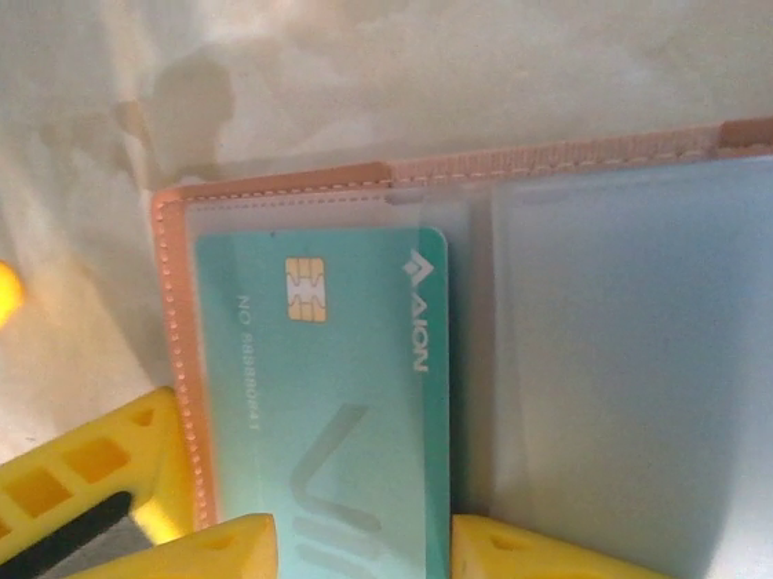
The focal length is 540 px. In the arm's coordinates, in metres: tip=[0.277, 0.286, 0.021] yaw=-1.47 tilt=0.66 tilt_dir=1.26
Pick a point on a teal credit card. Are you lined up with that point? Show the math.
Teal credit card: at (335, 414)
Going straight down, the gripper lands at: (374, 533)
Gap right in the picture: about -0.008 m
Gap up in the picture: about 0.021 m
Picture right, in the arm's axes = (cos(yaw), sin(yaw)) = (cos(-1.47), sin(-1.47)) = (0.101, -0.995)
Picture up, in the arm's axes = (-sin(yaw), cos(yaw)) = (0.995, 0.101)
Move = gap right * picture right + gap up * picture up = -0.008 * (0.101, -0.995) + 0.021 * (0.995, 0.101) = (0.020, 0.010) m
New position = tip + move = (0.277, 0.286) + (0.020, 0.010) = (0.297, 0.296) m
Length of the move = sqrt(0.020^2 + 0.010^2) = 0.022 m
Lined up (within 0.02 m)? 0.022 >= 0.02, so no
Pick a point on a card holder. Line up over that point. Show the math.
Card holder: at (279, 182)
Going straight down, the gripper lands at: (374, 533)
Gap right in the picture: about -0.025 m
Gap up in the picture: about 0.061 m
Picture right, in the arm's axes = (cos(yaw), sin(yaw)) = (cos(-1.47), sin(-1.47)) = (0.101, -0.995)
Picture up, in the arm's axes = (-sin(yaw), cos(yaw)) = (0.995, 0.101)
Move = gap right * picture right + gap up * picture up = -0.025 * (0.101, -0.995) + 0.061 * (0.995, 0.101) = (0.058, 0.031) m
New position = tip + move = (0.277, 0.286) + (0.058, 0.031) = (0.335, 0.317) m
Length of the move = sqrt(0.058^2 + 0.031^2) = 0.066 m
Lined up before the move (within 0.02 m)? 0.066 >= 0.02, so no
